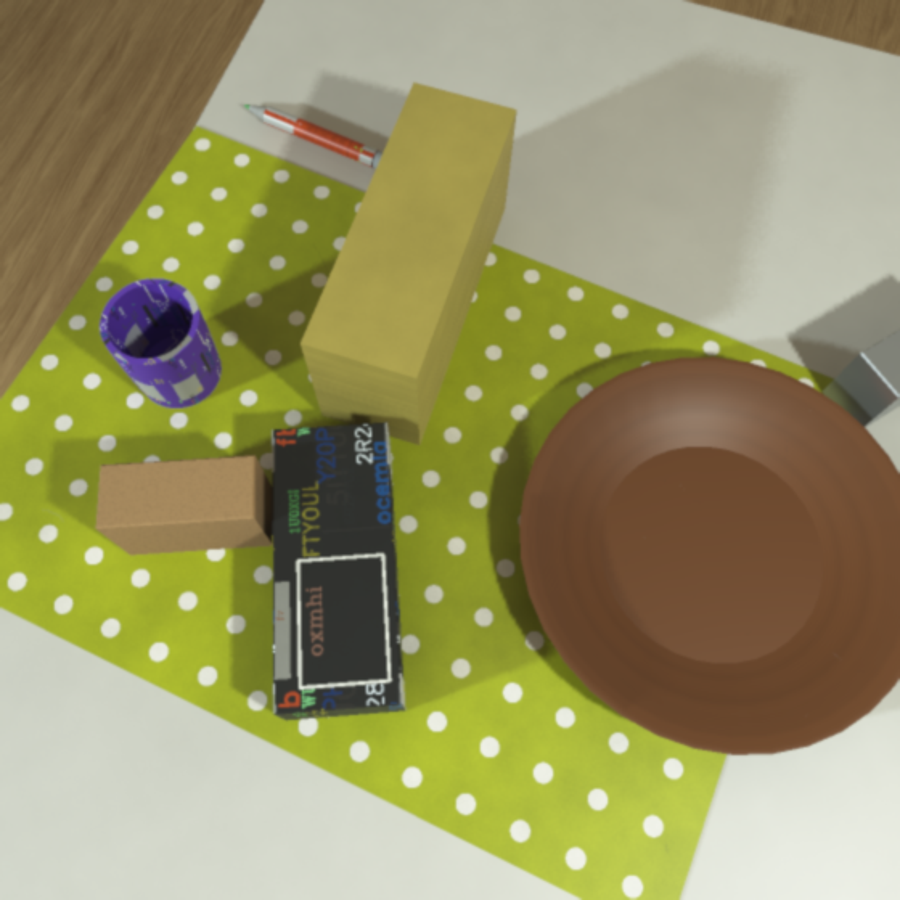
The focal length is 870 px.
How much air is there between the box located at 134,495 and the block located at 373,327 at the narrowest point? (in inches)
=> 1.9 inches
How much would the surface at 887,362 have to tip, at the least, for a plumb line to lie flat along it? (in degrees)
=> 90 degrees
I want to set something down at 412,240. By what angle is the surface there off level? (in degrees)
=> 0 degrees
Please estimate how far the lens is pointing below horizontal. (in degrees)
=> 69 degrees
